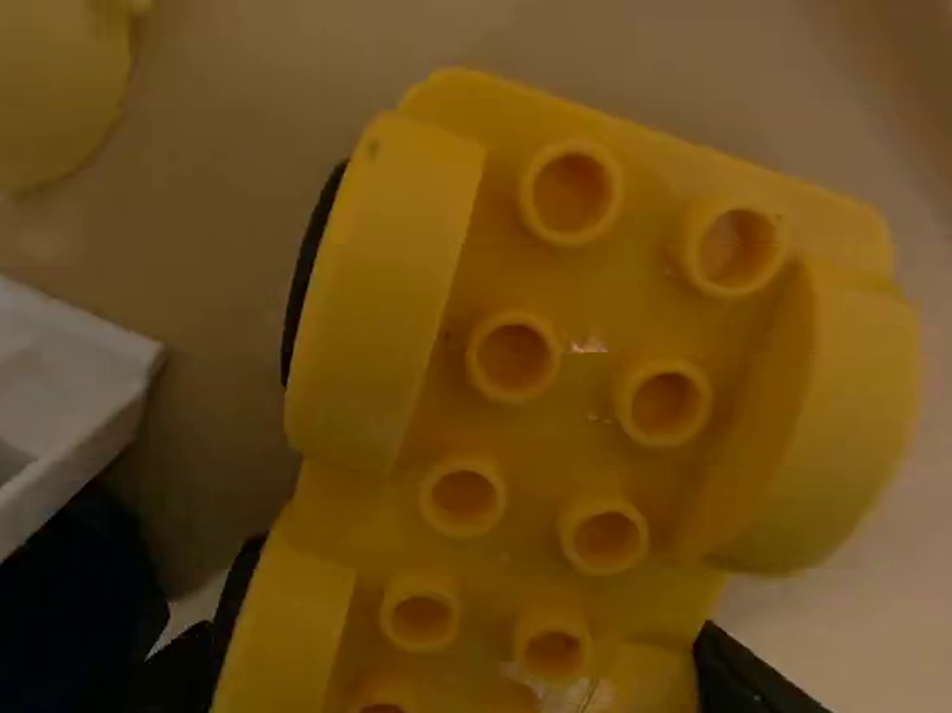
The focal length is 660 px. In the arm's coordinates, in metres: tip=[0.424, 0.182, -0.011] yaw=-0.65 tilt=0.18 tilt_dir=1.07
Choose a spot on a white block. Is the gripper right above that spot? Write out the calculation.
White block: pixel (14, 415)
Spot straight below the gripper: (446, 652)
Gap right in the image ≈ -0.047 m
Gap up in the image ≈ 0.039 m
Image right, in the arm's axes = (cos(yaw), sin(yaw)) = (cos(-0.65), sin(-0.65)) = (0.796, -0.605)
Image up, in the arm's axes = (-sin(yaw), cos(yaw)) = (0.605, 0.796)
Move = gap right · image right + gap up · image up = -0.047 · (0.796, -0.605) + 0.039 · (0.605, 0.796) = (-0.014, 0.059) m
New position = tip + move = (0.424, 0.182) + (-0.014, 0.059) = (0.410, 0.241) m
Length of the move = √((-0.014)² + 0.059²) = 0.061 m
Lined up (within 0.02 m)? 0.061 ≥ 0.02, so no
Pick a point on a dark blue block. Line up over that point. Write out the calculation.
Dark blue block: pixel (33, 635)
Spot straight below the gripper: (446, 652)
Gap right in the image ≈ -0.046 m
Gap up in the image ≈ 0.015 m
Image right, in the arm's axes = (cos(yaw), sin(yaw)) = (cos(-0.65), sin(-0.65)) = (0.796, -0.605)
Image up, in the arm's axes = (-sin(yaw), cos(yaw)) = (0.605, 0.796)
Move = gap right · image right + gap up · image up = -0.046 · (0.796, -0.605) + 0.015 · (0.605, 0.796) = (-0.028, 0.040) m
New position = tip + move = (0.424, 0.182) + (-0.028, 0.040) = (0.396, 0.222) m
Length of the move = √((-0.028)² + 0.040²) = 0.049 m
Lined up before moving (within 0.02 m)? 0.049 ≥ 0.02, so no
